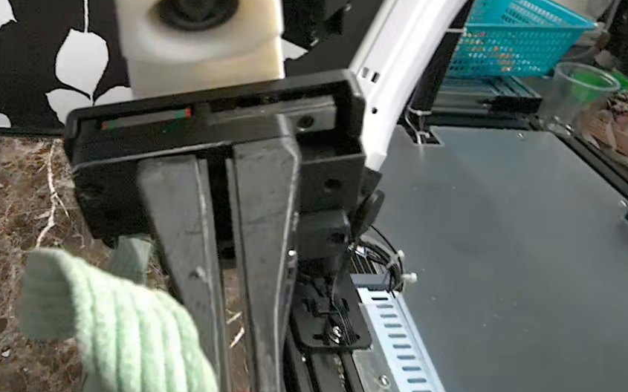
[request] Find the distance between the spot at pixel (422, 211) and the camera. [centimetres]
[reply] approx. 70.0 centimetres
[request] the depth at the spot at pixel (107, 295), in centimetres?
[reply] approx. 7.4 centimetres
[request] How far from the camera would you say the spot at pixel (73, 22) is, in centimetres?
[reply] approx. 62.8 centimetres
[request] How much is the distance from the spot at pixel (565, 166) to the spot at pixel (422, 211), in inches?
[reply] approx. 11.8 inches
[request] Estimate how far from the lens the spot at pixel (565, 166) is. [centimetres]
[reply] approx. 87.4 centimetres
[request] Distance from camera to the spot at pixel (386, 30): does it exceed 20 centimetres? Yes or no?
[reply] yes
